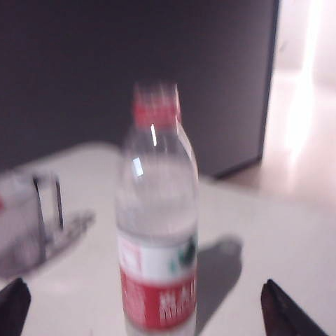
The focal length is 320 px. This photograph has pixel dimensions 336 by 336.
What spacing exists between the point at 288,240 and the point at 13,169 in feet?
3.647

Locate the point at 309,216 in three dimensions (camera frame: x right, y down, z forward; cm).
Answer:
(21.3, 7.3, 47.7)

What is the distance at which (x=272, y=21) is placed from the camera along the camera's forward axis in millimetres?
2084

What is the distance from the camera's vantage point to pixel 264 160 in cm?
261.5

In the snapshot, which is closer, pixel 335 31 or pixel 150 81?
pixel 150 81

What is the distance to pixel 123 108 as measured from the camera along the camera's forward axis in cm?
149.8

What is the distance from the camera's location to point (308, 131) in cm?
326.1

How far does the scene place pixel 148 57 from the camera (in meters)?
1.504

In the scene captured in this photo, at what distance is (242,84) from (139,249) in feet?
6.605

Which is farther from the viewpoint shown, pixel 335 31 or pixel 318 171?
pixel 335 31

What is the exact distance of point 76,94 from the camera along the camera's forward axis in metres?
1.310

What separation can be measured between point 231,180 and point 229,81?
713 millimetres

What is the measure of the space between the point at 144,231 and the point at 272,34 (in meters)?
2.235

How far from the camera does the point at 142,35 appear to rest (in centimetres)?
144.2

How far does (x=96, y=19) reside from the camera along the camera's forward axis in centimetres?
126.9

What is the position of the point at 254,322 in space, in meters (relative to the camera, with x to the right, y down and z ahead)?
(0.083, 0.149, 0.307)
